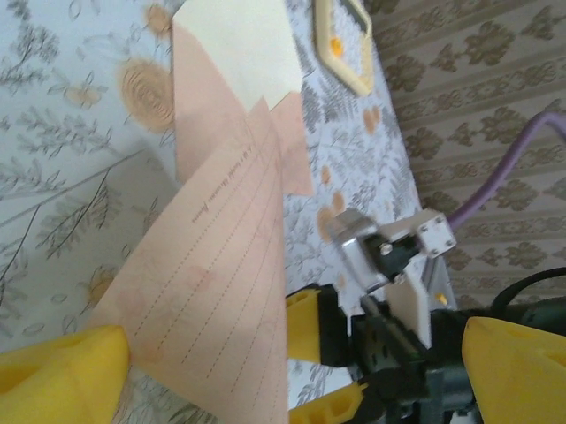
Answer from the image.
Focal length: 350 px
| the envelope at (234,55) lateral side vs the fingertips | left |
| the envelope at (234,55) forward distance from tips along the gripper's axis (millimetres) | 243 |
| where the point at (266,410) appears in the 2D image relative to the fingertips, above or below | below |
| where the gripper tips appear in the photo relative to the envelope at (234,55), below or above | below |
